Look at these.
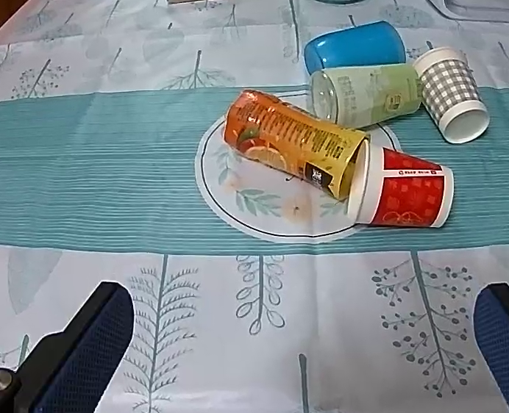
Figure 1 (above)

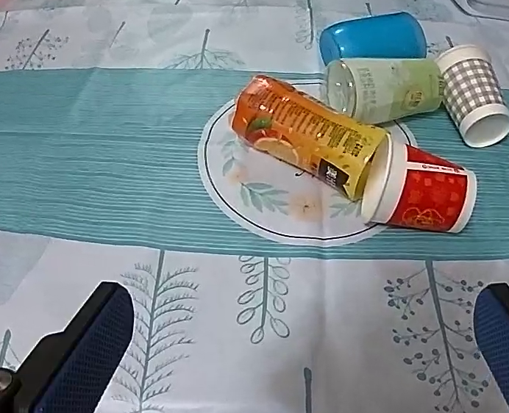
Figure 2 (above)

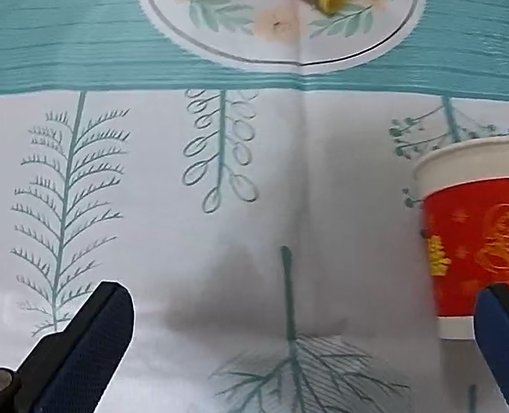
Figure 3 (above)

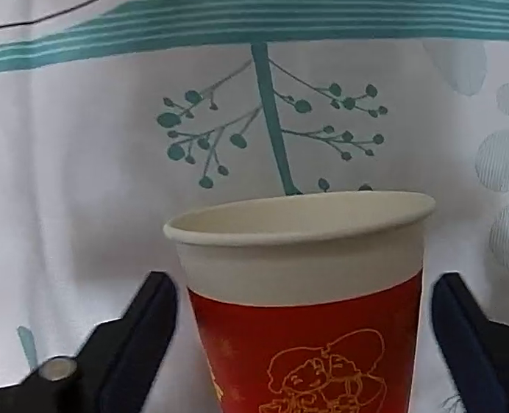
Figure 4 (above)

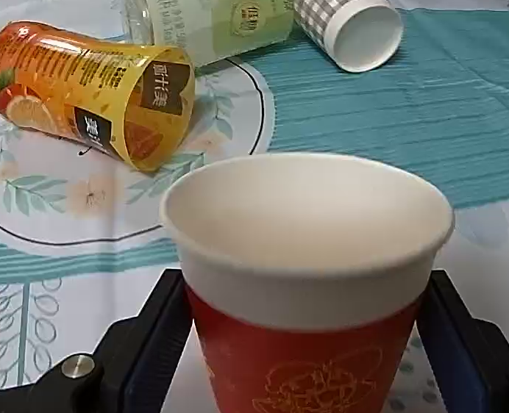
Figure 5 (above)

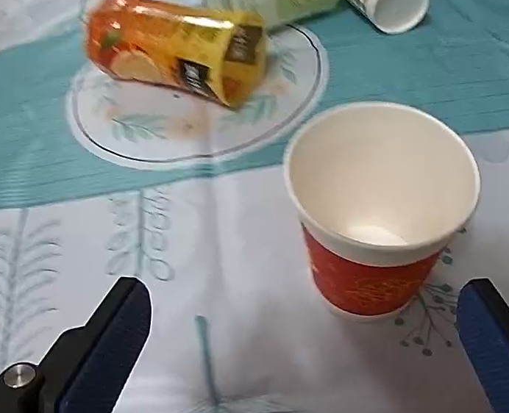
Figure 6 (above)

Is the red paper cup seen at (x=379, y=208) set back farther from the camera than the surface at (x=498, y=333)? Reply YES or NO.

YES

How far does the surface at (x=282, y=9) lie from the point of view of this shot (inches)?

13.1 inches

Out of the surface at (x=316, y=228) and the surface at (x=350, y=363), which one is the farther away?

the surface at (x=350, y=363)

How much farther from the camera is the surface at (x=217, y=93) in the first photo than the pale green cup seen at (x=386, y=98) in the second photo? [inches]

5.1 inches

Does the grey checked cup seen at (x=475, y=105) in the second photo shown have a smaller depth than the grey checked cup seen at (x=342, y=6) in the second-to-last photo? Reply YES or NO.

NO

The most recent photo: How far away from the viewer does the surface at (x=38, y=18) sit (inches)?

17.5 inches

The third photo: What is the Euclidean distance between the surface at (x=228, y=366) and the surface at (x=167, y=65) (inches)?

6.5 inches

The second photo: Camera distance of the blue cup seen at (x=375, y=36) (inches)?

17.2 inches

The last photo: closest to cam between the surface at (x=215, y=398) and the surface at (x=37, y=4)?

the surface at (x=215, y=398)

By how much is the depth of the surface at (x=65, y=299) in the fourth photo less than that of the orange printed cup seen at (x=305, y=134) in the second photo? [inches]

8.3 inches

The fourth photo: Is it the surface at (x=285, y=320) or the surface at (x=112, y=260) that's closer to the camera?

the surface at (x=285, y=320)

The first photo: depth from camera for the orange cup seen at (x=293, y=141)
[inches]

15.1 inches

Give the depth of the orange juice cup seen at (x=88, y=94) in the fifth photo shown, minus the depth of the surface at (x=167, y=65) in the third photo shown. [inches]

-1.9 inches

